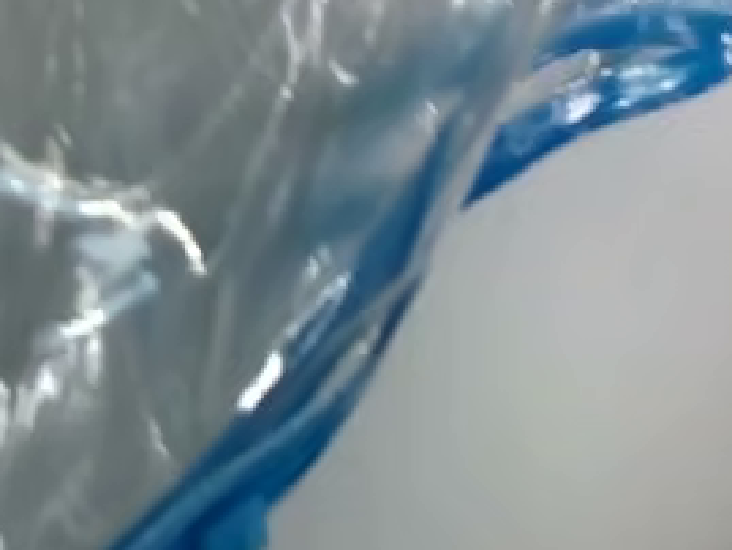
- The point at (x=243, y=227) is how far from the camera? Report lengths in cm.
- 22.4 cm
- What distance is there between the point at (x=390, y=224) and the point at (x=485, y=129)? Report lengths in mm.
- 32 mm
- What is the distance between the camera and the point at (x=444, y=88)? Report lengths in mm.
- 265 mm
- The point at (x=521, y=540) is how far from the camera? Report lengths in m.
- 0.324 m
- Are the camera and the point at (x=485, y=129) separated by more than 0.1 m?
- Yes
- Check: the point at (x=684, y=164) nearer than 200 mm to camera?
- No
